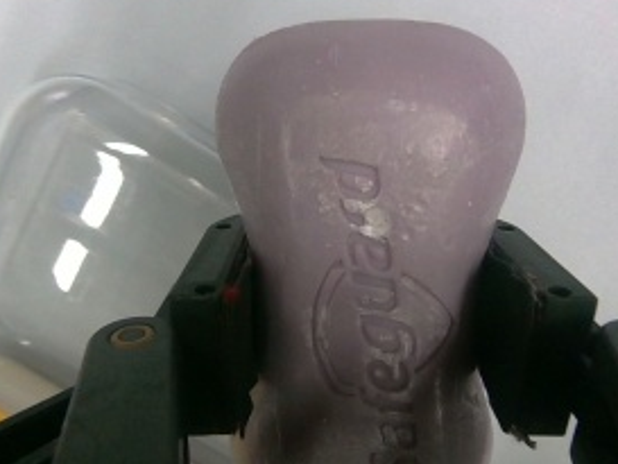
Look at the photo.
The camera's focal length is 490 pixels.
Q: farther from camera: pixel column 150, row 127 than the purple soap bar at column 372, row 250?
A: yep
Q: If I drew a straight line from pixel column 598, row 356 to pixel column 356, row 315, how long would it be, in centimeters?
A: roughly 3.3 cm
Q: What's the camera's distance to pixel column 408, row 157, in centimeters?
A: roughly 6.6 cm
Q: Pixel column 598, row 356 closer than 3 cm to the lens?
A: nope
